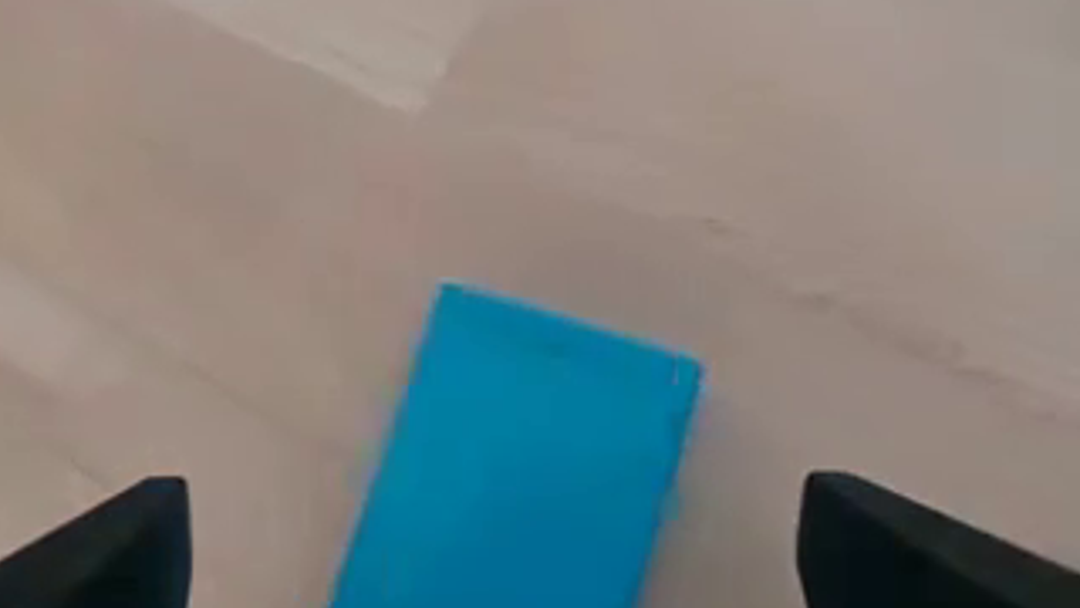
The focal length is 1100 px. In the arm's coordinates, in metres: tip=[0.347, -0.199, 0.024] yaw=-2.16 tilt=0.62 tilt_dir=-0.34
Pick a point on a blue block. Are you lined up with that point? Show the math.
Blue block: at (497, 572)
Going straight down, the gripper lands at: (525, 541)
Error right in the picture ≈ -0.003 m
Error up in the picture ≈ -0.004 m
Picture right, in the arm's axes = (cos(yaw), sin(yaw)) = (cos(-2.16), sin(-2.16)) = (-0.556, -0.831)
Picture up, in the arm's axes = (-sin(yaw), cos(yaw)) = (0.831, -0.556)
Move = error right × picture right + error up × picture up = -0.003 × (-0.556, -0.831) + (-0.004) × (0.831, -0.556) = (-0.002, 0.005) m
New position = tip + move = (0.347, -0.199) + (-0.002, 0.005) = (0.345, -0.194) m
Distance to move = √((-0.002)² + 0.005²) = 0.005 m
Lined up (within 0.02 m)? 0.005 < 0.02, so yes
